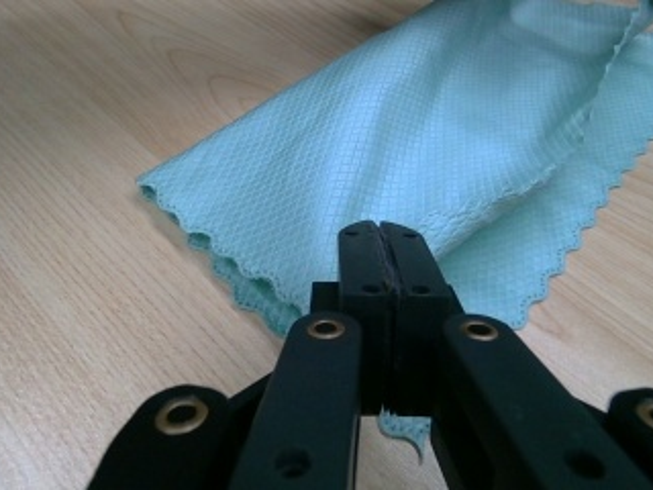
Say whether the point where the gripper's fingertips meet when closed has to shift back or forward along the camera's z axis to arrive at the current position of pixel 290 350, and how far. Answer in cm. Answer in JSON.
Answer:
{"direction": "back", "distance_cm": 4.5}

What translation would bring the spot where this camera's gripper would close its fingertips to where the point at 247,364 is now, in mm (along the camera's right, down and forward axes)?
(-34, 27, 13)

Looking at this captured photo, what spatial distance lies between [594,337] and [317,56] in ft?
0.552

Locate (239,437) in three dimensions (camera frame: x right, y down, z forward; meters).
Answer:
(-0.012, 0.026, 0.061)

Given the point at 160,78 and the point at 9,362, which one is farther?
the point at 160,78

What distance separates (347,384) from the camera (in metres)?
0.059

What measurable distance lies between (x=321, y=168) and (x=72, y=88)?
0.401ft

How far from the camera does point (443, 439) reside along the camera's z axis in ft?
0.234

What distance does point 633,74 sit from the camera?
213 millimetres

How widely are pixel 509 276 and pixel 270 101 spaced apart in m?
0.110

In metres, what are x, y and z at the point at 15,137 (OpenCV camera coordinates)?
(-0.120, -0.041, 0.174)

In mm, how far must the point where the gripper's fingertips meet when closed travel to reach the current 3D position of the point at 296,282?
25

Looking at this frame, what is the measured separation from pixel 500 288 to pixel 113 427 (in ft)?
0.383

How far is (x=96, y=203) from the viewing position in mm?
157

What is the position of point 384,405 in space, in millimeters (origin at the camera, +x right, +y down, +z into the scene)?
(11, 30, 81)

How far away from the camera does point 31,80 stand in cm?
19.5

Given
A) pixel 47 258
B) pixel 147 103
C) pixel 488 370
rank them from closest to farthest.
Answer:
pixel 488 370, pixel 47 258, pixel 147 103

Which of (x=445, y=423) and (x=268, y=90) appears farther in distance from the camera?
(x=268, y=90)

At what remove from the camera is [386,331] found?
78 mm

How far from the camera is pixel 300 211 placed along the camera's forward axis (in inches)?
5.60

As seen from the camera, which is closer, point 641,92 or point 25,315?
point 25,315

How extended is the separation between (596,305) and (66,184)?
186 mm

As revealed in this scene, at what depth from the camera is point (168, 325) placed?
131 millimetres

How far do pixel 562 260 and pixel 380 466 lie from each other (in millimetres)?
92

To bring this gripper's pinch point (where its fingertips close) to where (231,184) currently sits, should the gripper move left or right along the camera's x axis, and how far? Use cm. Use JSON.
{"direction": "left", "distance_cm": 4.4}

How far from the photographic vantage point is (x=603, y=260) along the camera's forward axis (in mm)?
149

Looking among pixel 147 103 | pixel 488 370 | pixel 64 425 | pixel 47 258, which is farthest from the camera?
pixel 147 103
